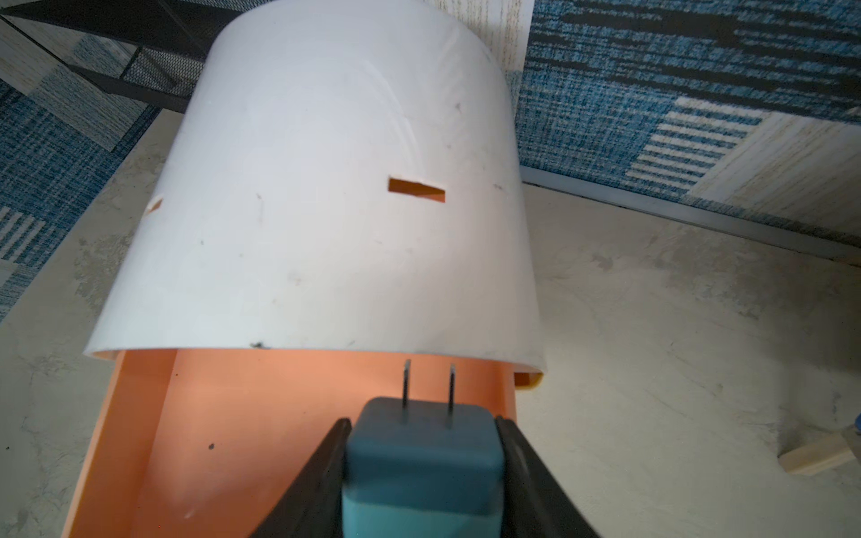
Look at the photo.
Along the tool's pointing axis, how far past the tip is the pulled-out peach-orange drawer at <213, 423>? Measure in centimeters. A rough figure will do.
5 cm
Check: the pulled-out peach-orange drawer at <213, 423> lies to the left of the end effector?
yes
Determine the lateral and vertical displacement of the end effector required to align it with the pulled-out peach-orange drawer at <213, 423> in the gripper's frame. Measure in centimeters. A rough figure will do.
12 cm to the left; 6 cm down
